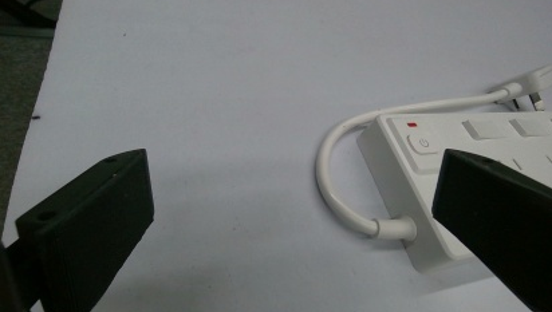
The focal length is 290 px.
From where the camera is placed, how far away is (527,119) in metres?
0.208

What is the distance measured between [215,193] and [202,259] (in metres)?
0.033

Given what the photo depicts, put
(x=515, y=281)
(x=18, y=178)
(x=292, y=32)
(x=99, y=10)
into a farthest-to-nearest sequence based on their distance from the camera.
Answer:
(x=292, y=32) → (x=99, y=10) → (x=18, y=178) → (x=515, y=281)

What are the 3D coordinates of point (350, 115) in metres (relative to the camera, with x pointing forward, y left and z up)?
(0.205, -0.052, 0.028)

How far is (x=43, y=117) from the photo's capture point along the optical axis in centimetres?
14.8

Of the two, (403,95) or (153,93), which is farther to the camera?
(403,95)

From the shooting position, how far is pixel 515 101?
250mm

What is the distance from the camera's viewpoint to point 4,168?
75.4cm

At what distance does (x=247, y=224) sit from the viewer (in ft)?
0.471

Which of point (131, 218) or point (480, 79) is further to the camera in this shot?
point (480, 79)

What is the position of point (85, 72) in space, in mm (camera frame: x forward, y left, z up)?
(170, 113, 49)

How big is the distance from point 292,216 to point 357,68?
0.476 ft

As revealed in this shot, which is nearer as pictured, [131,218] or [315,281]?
[131,218]

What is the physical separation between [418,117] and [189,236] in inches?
5.85

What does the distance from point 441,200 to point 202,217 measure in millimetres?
101

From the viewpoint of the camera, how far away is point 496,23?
361 millimetres

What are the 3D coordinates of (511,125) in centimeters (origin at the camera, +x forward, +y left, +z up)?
(20.3, -16.4, 2.2)

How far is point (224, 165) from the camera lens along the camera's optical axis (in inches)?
6.24

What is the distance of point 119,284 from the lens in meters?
0.117

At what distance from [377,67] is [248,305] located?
20.8 centimetres

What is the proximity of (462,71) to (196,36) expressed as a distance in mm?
244

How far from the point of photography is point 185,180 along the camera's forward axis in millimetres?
149

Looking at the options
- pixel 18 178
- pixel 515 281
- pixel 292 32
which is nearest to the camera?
pixel 515 281
